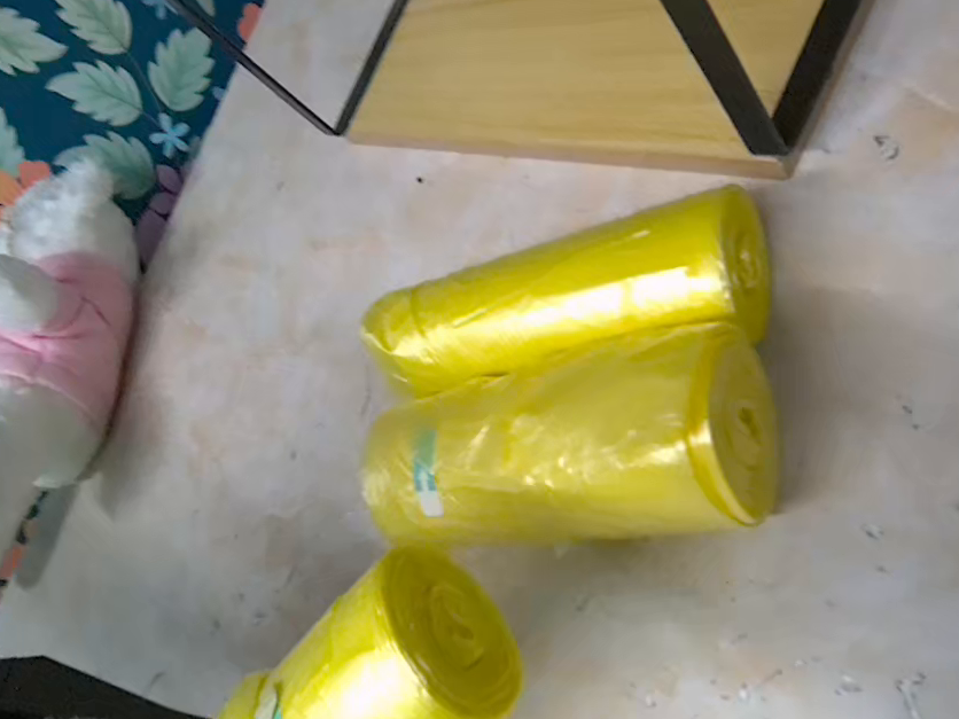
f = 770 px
**Question:** How far away does the shelved yellow roll @ column 625, row 440 sit from the point where this was shot? [metres] Leave out the unit.
**Answer:** 0.205

